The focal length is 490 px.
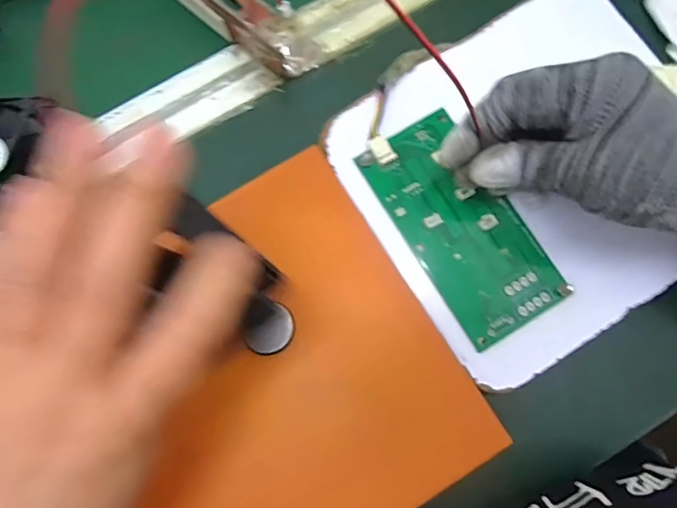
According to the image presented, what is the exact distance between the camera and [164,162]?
6.13 inches

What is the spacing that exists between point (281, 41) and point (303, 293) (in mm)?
175

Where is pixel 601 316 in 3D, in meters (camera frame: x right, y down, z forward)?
(0.150, 0.036, 0.277)

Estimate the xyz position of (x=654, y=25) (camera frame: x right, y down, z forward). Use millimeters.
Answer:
(212, -154, 327)

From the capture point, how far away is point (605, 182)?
0.713 feet

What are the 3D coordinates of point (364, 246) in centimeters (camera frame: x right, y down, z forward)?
(1.5, -0.4, 28.3)

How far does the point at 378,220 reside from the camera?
0.947 ft

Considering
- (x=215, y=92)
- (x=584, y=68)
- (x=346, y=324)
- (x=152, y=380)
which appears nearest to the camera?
(x=152, y=380)

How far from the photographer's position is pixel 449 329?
275 mm

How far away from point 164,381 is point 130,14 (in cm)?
34.0

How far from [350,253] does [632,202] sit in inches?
5.58

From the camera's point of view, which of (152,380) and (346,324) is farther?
(346,324)

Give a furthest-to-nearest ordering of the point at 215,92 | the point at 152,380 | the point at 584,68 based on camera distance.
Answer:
the point at 215,92 → the point at 584,68 → the point at 152,380

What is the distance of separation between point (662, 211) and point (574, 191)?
0.122ft

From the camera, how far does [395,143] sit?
0.968 ft

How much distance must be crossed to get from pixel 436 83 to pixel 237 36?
0.450 feet

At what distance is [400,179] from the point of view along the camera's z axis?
0.953 ft

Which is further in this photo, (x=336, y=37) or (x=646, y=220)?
(x=336, y=37)

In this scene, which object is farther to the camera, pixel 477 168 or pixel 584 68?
pixel 477 168

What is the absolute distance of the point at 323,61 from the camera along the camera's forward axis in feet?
1.082

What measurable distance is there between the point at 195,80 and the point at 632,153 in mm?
264

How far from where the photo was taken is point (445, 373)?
0.885ft

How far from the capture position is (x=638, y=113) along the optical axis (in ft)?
0.679
